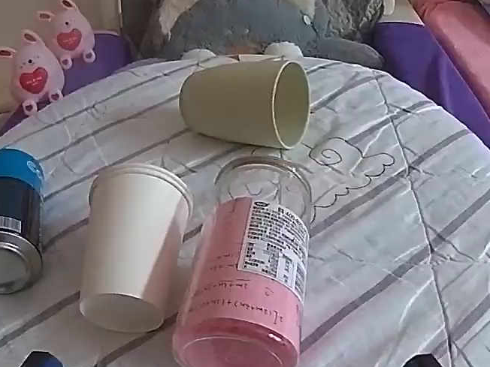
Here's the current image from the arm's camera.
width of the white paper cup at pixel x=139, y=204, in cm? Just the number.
5.9
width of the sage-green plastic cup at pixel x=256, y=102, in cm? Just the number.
7.2
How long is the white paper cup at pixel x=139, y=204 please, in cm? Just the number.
11.0
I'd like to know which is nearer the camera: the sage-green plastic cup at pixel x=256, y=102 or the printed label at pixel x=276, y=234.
printed label
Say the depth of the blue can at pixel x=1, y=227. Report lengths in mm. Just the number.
298
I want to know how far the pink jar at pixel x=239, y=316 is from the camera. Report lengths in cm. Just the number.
22.0
